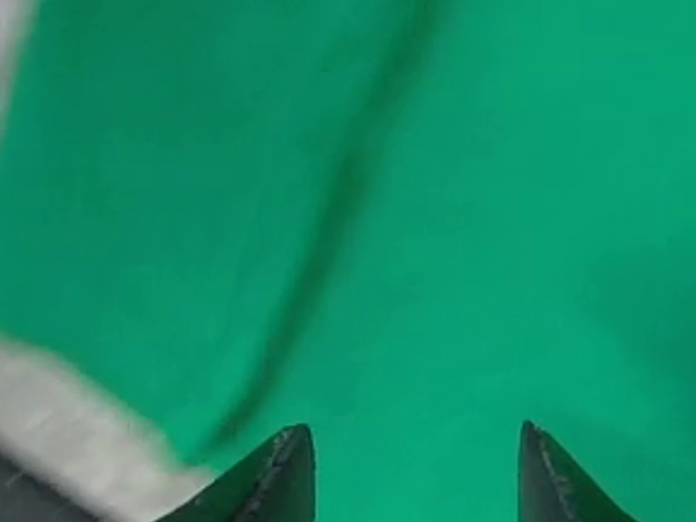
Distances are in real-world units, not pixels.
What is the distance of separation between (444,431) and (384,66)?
0.087 metres

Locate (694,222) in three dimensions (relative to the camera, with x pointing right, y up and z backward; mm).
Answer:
(71, 8, -188)

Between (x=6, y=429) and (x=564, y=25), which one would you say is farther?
(x=6, y=429)

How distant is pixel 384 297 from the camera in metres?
0.229

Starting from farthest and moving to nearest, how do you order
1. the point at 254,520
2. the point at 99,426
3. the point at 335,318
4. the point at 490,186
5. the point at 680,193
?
the point at 99,426
the point at 335,318
the point at 490,186
the point at 680,193
the point at 254,520

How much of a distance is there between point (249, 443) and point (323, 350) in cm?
4.0

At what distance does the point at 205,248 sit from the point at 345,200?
0.045 m

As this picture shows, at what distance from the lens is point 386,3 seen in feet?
0.695

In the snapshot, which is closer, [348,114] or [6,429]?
[348,114]

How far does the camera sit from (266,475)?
0.397ft

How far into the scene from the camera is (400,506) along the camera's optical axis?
239 millimetres

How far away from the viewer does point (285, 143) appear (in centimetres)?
23.3

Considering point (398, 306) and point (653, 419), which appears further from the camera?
point (398, 306)

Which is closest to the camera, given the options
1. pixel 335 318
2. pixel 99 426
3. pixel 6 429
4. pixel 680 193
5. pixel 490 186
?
pixel 680 193

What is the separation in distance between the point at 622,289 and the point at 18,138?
0.577ft

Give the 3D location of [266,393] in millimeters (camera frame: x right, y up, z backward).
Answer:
(-21, -35, -251)

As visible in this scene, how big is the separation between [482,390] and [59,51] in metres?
0.145

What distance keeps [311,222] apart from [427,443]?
0.201ft

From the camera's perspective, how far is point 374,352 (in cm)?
23.3

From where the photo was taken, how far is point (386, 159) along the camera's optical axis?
0.221 meters

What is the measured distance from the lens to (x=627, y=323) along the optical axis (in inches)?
7.88

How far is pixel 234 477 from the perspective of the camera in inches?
4.80

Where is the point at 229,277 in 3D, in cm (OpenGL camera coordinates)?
(-3.0, -0.5, -24.9)
